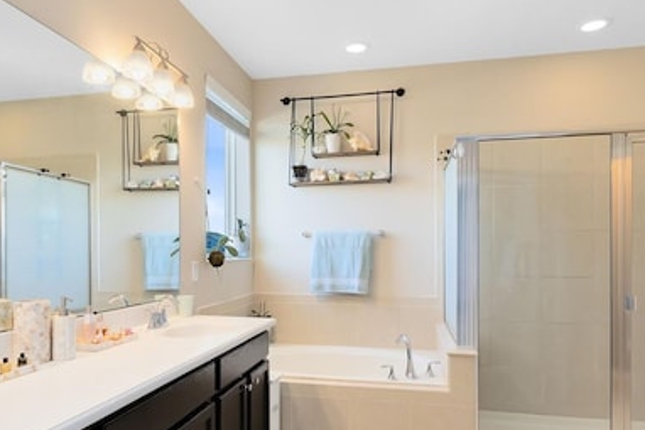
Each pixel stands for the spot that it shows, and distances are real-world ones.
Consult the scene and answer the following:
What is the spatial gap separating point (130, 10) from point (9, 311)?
4.81 feet

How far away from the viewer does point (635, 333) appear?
9.08 ft

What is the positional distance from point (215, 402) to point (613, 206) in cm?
238

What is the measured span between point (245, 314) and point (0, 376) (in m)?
2.30

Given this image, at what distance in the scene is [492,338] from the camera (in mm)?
3115

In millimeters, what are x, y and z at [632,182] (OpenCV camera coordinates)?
(1679, -160, 2749)

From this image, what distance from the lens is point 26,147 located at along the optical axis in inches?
61.6

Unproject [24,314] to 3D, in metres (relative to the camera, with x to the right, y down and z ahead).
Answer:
(-0.92, 0.31, 1.39)

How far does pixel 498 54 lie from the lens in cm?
345

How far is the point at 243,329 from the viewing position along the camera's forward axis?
6.77 feet

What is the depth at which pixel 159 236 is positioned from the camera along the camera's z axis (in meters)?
2.29

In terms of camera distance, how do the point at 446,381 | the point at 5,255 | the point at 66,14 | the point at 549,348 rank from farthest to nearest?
the point at 549,348 > the point at 446,381 > the point at 66,14 > the point at 5,255

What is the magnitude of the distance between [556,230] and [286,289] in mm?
1899

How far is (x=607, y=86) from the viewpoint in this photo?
3.40 m

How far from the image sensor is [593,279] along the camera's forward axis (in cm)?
303

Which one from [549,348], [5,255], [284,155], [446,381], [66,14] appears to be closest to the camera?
[5,255]

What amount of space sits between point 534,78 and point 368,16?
1340 millimetres

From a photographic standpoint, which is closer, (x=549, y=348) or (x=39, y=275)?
(x=39, y=275)

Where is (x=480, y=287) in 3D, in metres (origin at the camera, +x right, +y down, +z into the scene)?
(0.95, 0.45, 2.95)

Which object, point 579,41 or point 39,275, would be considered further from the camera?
point 579,41

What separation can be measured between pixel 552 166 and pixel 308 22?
1.75 m

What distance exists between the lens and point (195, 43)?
282cm

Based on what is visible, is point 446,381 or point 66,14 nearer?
point 66,14
